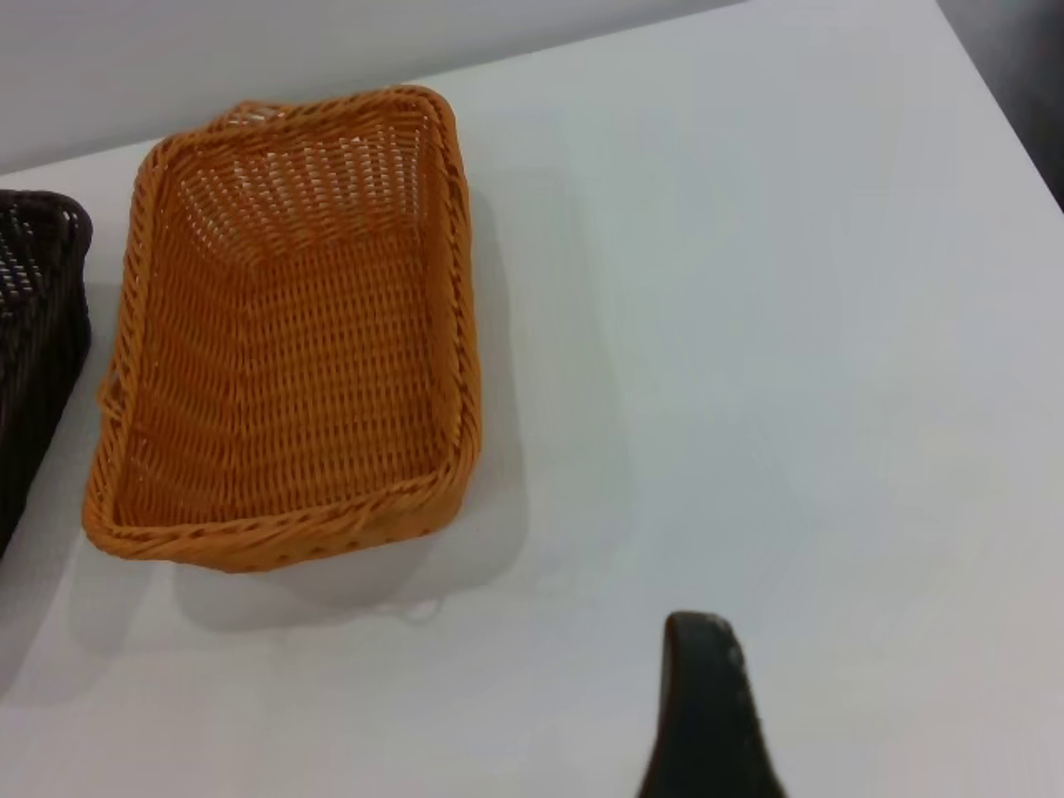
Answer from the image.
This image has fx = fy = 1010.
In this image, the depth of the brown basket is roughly 59 centimeters.
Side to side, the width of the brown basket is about 19 centimeters.
